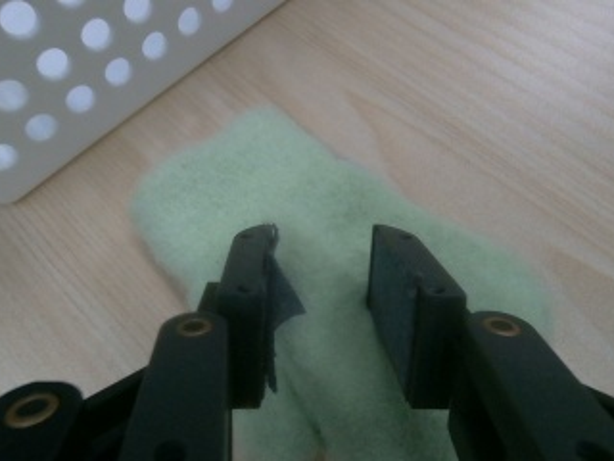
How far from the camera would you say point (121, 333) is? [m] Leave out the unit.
0.124
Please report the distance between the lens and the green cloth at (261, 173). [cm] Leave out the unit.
14.3
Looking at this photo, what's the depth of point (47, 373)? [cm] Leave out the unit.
12.0
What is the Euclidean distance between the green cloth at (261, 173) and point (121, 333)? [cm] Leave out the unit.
6.8
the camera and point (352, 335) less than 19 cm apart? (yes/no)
Yes.
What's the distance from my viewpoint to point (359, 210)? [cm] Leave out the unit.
13.7
